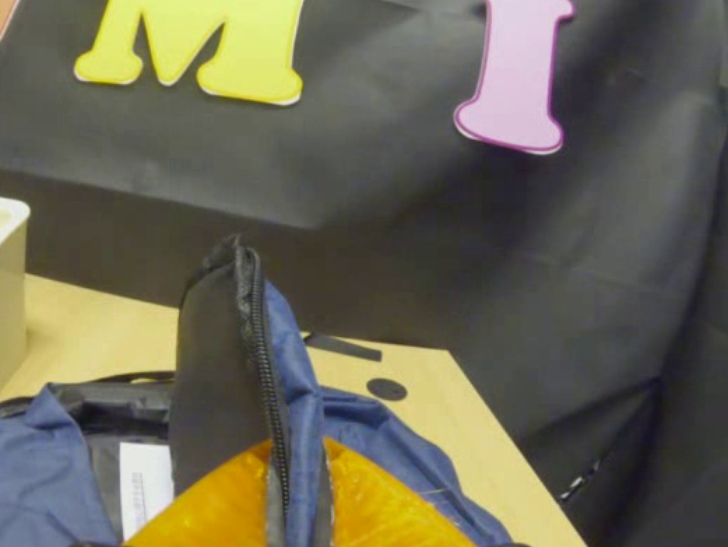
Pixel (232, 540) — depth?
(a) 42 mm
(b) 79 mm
b
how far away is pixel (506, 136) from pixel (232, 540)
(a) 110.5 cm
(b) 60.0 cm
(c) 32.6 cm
b
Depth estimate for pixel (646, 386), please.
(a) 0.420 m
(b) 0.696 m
b
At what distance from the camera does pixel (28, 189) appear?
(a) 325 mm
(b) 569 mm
b
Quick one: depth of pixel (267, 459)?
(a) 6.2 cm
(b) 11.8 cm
b
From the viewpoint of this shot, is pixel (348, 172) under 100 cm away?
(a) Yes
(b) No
a
